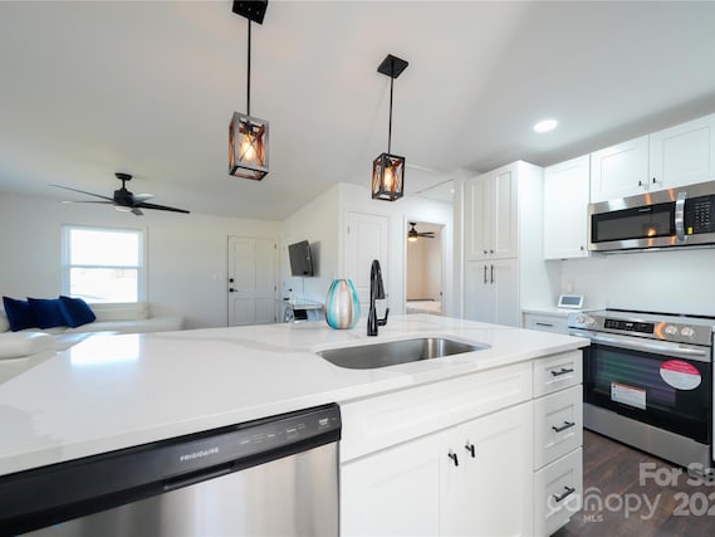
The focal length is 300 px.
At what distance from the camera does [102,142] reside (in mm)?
2791

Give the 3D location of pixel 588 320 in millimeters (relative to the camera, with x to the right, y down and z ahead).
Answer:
(1786, 396, 2222)

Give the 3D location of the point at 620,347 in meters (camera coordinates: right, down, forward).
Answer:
(1.85, 0.56, 2.02)

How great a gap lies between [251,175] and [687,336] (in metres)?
2.67

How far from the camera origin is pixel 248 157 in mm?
1314

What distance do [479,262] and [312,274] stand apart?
2483 mm

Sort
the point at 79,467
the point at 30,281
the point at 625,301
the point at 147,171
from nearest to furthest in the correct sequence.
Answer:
the point at 79,467, the point at 625,301, the point at 147,171, the point at 30,281

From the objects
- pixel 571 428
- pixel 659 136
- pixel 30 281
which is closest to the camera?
pixel 571 428

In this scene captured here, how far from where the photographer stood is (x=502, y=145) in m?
2.71

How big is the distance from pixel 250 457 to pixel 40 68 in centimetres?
267

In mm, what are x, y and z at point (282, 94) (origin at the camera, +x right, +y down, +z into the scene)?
(-536, -1249, 2154)

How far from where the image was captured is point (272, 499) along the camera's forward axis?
70 centimetres

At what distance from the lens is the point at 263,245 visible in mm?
6465

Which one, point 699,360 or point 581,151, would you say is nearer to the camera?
point 699,360

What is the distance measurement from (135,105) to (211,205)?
3054mm

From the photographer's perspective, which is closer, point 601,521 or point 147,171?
point 601,521

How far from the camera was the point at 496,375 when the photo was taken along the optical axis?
109cm

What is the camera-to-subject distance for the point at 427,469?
0.94 meters

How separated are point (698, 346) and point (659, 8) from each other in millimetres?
1854

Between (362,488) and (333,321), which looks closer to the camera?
(362,488)

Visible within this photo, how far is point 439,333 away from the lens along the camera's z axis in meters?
1.53

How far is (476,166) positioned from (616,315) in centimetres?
190

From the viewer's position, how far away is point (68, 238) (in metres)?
4.96
